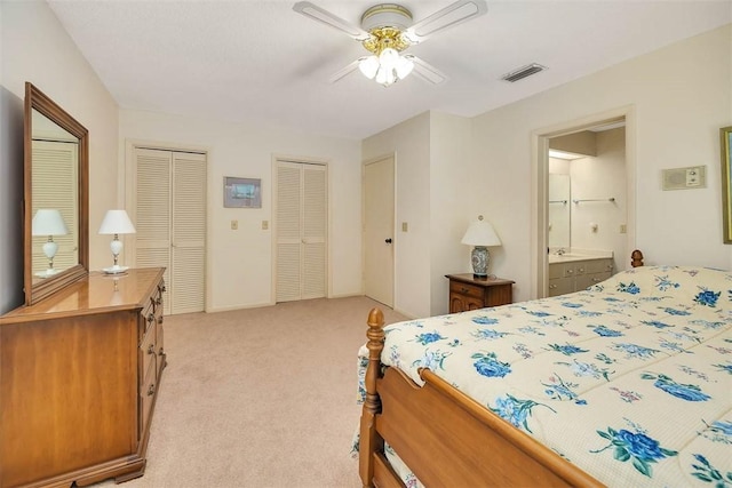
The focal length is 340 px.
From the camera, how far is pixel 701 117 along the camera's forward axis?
85.3 inches

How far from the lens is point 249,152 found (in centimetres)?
434

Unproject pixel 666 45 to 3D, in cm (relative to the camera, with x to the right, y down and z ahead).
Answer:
(206, -137, 231)

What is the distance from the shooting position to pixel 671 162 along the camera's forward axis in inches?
90.6

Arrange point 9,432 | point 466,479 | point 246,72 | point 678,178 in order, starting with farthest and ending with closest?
point 246,72 > point 678,178 > point 9,432 > point 466,479

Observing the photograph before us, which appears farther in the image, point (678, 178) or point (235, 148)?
point (235, 148)

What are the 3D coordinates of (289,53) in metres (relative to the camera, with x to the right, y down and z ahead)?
(-0.55, -1.38, 2.42)

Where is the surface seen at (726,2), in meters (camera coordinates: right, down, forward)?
(2.03, -1.36, 1.89)

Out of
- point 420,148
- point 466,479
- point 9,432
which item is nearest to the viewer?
point 466,479

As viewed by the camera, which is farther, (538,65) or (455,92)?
(455,92)

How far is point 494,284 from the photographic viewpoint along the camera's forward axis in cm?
320

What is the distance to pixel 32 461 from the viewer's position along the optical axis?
137 centimetres

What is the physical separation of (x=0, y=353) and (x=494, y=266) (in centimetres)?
370

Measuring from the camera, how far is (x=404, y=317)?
161 inches

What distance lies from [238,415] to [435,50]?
2.73 meters

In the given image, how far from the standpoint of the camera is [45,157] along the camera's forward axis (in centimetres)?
170

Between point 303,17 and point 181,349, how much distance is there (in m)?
2.82

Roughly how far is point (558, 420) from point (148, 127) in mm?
4536

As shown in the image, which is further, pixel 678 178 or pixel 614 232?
pixel 614 232

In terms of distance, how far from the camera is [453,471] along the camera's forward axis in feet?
3.24

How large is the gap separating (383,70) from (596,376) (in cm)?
186

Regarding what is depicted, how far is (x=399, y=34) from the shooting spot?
6.48 ft

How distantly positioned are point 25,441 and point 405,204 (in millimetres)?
3567
